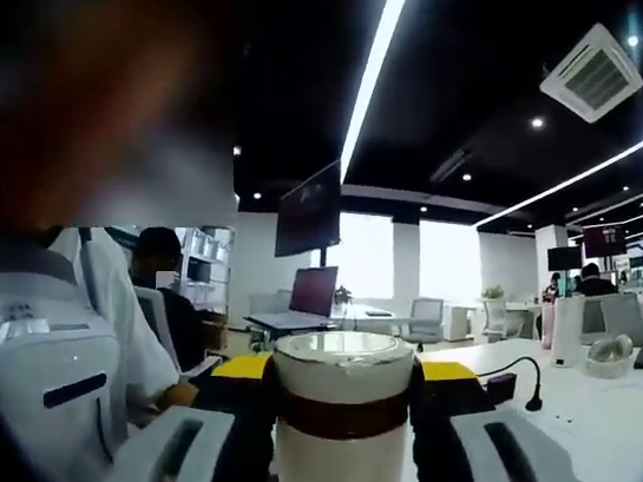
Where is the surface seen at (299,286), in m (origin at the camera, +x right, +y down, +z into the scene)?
(-0.116, 0.235, 1.265)

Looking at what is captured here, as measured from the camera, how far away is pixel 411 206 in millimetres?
5182

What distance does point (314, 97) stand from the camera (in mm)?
2408

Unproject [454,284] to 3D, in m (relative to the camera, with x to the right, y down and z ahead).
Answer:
(2.910, 0.957, 4.855)

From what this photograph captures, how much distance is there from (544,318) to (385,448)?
1.043 m

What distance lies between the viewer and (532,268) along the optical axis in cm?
454.5

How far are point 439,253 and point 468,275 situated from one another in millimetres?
901

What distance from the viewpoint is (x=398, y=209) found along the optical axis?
5151mm

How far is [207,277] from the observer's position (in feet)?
9.526

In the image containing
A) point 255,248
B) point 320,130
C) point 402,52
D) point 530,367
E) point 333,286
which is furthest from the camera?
point 255,248

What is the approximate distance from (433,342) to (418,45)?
3.292 m

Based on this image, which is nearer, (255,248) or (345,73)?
(345,73)

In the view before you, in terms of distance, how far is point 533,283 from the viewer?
4415 millimetres

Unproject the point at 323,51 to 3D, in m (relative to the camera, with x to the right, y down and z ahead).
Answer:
(-0.015, -1.727, 1.785)

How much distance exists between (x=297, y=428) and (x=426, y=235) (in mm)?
5585

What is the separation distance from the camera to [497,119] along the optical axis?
2.138 meters

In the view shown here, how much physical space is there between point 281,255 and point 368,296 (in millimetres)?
3665

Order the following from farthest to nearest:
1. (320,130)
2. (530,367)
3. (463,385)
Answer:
(320,130)
(530,367)
(463,385)

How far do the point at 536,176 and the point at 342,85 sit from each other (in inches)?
136.40

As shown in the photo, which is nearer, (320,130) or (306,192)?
(306,192)

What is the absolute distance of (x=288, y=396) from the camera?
0.081 meters

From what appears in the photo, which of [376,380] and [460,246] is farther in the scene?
[460,246]

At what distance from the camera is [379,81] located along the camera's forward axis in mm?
2122
